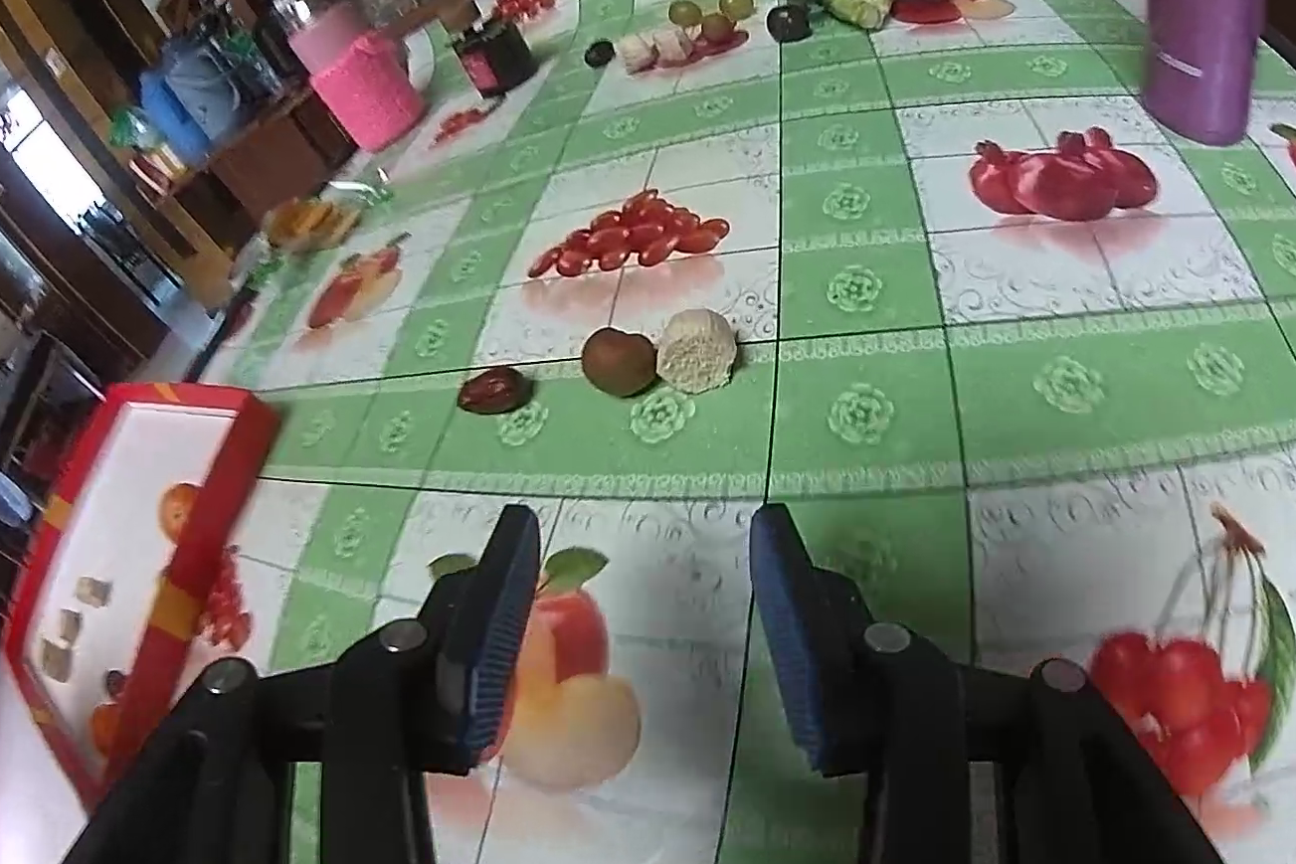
**Question:** If the date is towed to the left on screen, is it being pulled toward the pale chunk?
**Answer:** no

**Question:** If a robot asked for the item further right, in the camera's view, chose wrongly, which did it take, the date or the pale chunk?
**Answer:** the date

